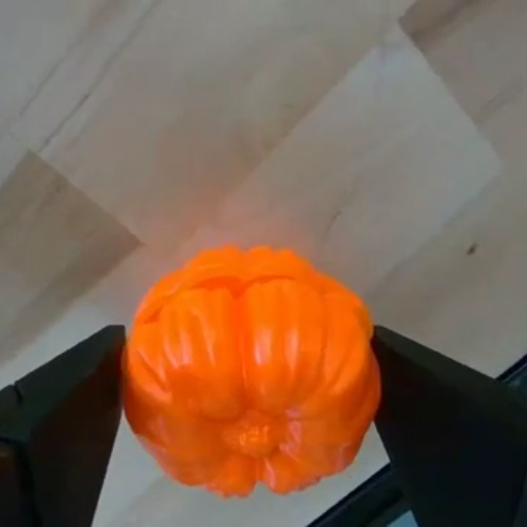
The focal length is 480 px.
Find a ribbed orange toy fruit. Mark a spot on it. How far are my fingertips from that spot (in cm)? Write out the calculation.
Where the fingertips would meet: at (254, 351), depth ≈ 11.0 cm
Ribbed orange toy fruit: at (251, 366), depth ≈ 8.0 cm
Forward = object depth - fingertip depth = 8.0 - 11.0 = -3.0 cm
Right of the fingertips ≈ -0.3 cm
Down from the fingertips ≈ -0.2 cm
Straight-line distance = √(forward² + right² + down²) = √((-3.0)² + (-0.3)² + (-0.2)²) = 3.0 cm
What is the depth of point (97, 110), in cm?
9.5
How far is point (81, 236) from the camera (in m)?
0.105
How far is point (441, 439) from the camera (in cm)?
7.8
